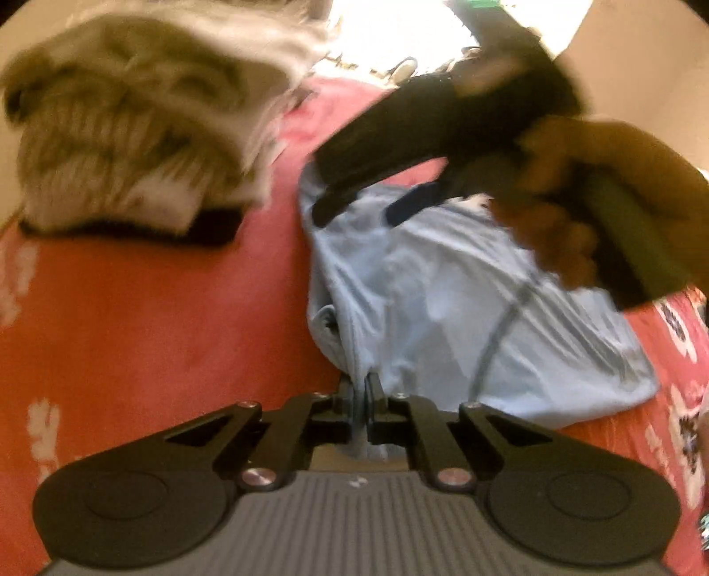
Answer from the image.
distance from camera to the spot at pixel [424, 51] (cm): 202.6
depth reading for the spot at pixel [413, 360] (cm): 22.8
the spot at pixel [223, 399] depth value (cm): 17.4
